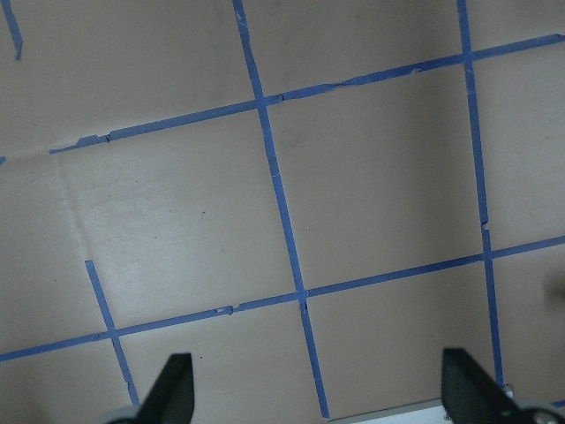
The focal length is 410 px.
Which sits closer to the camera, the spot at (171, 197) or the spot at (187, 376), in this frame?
the spot at (187, 376)

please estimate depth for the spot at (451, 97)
about 47.2cm

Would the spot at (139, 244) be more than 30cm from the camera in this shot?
yes

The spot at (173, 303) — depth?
about 52.2cm

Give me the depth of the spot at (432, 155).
about 48.7cm

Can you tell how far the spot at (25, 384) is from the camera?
about 54.4cm

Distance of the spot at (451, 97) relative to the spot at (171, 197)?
about 34.7cm

